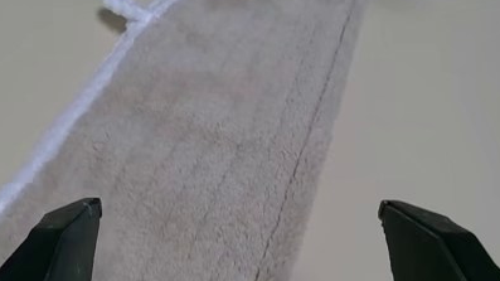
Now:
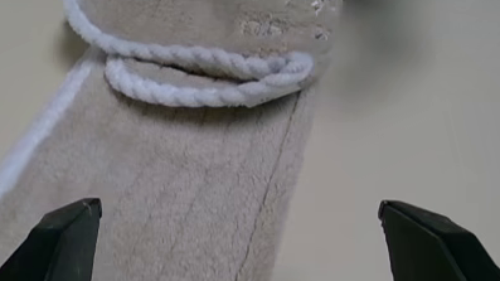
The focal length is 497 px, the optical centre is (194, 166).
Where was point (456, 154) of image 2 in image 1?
[484, 134]
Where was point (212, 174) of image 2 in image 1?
[244, 148]
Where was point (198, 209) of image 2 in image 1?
[230, 180]
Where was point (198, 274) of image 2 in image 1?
[230, 239]
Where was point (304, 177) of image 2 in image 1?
[333, 153]
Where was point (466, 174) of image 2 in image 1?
[494, 153]
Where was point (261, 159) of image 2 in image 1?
[291, 135]
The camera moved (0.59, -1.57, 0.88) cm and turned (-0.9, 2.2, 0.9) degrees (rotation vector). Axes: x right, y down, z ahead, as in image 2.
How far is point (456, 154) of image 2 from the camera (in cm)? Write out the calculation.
Same point in image 1: (484, 134)
Lens distortion: small
Without the rotation = (484, 134) rotated by (0.9, -2.2, -0.9) degrees = (459, 123)
Disparity in y = 123 - 154 = -31 px
Pixels from centre = 123 - 166 = -43 px
Depth = (focal length · move down - pixels from centre · move ahead) / disparity = (497 · (-1.57) - (-43) · 0.88) / (-31) = (-780.29 - (-37.84)) / (-31) = -742.45 / (-31) = 24.0 cm
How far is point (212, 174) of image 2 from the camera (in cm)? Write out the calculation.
Same point in image 1: (244, 148)
Lens distortion: small
Without the rotation = (244, 148) rotated by (0.9, -2.2, -0.9) degrees = (224, 140)
Disparity in y = 140 - 174 = -34 px
Pixels from centre = 140 - 166 = -26 px
Depth = (focal length · move down - pixels from centre · move ahead) / disparity = (497 · (-1.57) - (-26) · 0.88) / (-34) = (-780.29 - (-22.88)) / (-34) = -757.41 / (-34) = 22.3 cm
